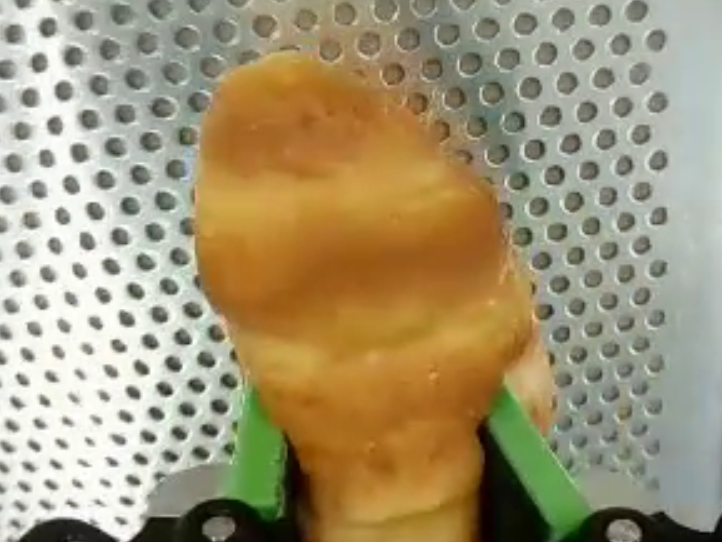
Quick one: the bread near (358, 271) or the spot at pixel (56, 438), which is farther out from the camera?
the spot at pixel (56, 438)
Estimate, in the real 3D scene, the distance from the spot at pixel (351, 271) to the bread near (358, 271). No need to be exact.
1 millimeter
I want to know how far the spot at pixel (276, 388) is from the camera. No need to be exact.
123 millimeters
